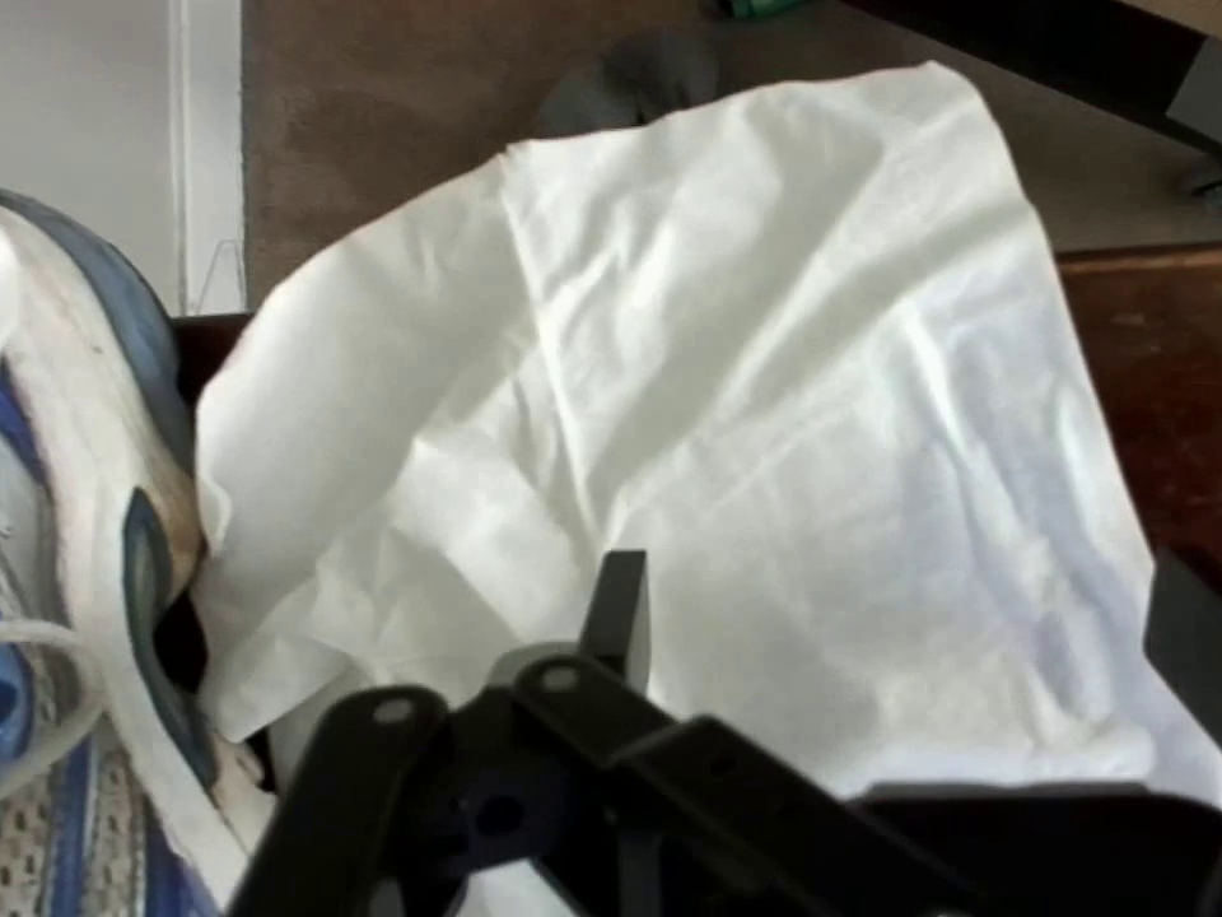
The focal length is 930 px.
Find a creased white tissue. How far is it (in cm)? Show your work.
Position in the image: (800, 408)
Edge pixels: (202, 401), (1110, 439)
Span in the image = sqrt((1110 - 202)^2 + (439 - 401)^2) = 909 px
True span: about 19.2 cm
Distance = focal length * true span / span in the image = 930 * 19.2 / 909 = 19.6 cm
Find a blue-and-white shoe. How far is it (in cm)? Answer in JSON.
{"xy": [106, 562], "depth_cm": 18.3}
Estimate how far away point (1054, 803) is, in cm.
9.5
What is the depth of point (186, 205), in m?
1.072
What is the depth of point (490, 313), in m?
0.189
